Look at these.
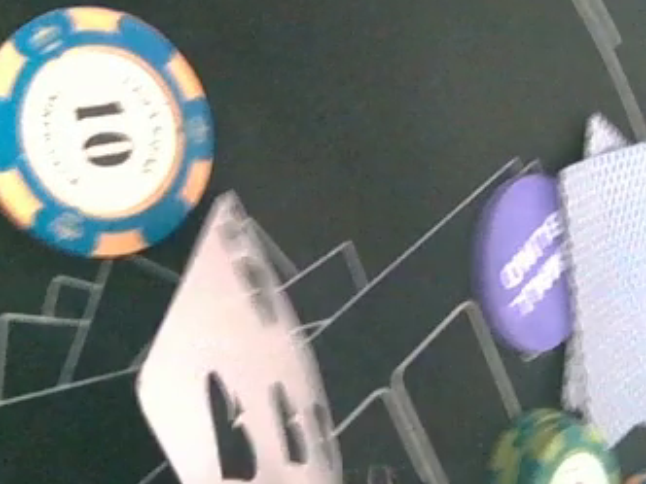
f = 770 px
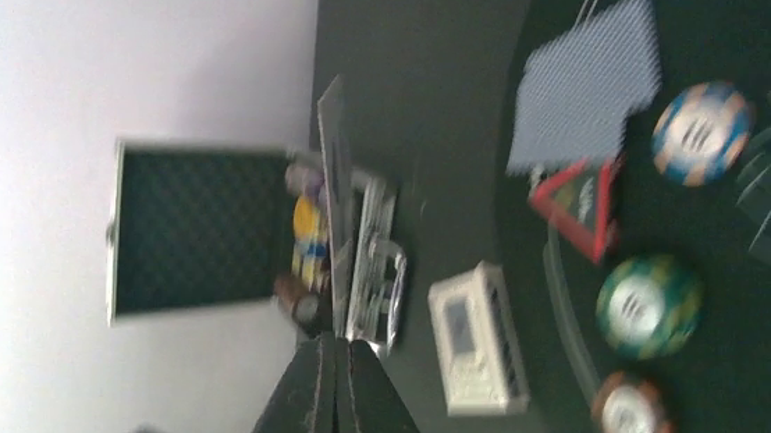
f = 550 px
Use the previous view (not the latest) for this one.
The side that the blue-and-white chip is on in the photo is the left.
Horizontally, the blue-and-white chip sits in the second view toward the right.
